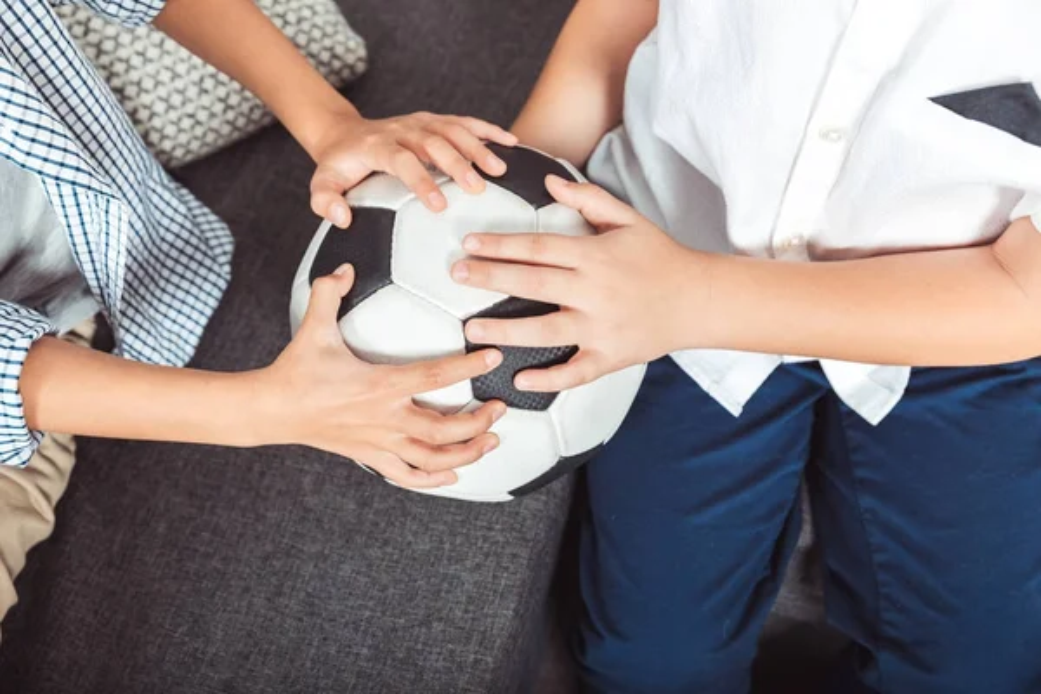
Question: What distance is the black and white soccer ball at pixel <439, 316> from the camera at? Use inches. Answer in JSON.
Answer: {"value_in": 35.6}

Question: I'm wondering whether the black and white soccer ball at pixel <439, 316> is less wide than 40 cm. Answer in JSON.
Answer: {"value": true}

